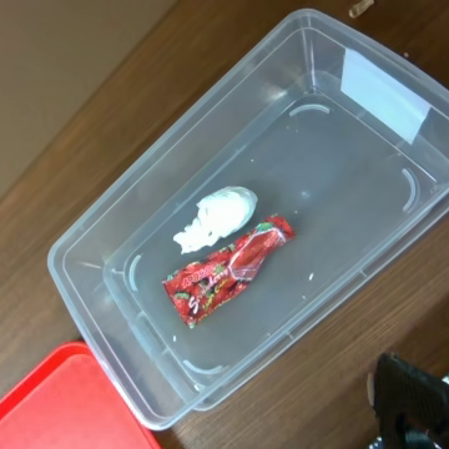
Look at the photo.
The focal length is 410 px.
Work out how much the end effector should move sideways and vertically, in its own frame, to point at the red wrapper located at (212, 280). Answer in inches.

Right 1.3 inches, down 5.6 inches

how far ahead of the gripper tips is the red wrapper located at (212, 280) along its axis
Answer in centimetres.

26.4 centimetres

